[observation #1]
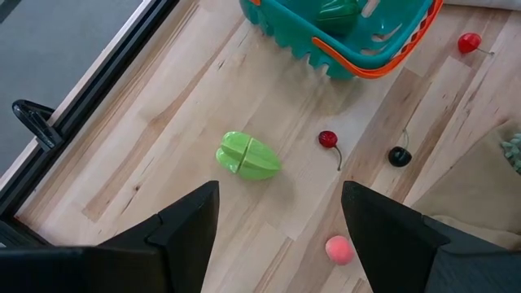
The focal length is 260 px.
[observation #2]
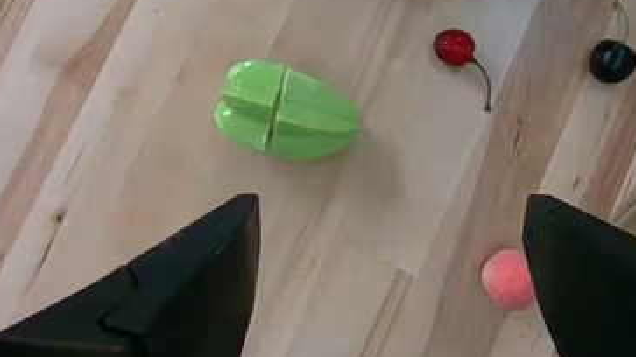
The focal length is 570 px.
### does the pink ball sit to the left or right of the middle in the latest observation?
Right

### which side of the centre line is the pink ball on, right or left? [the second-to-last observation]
Right

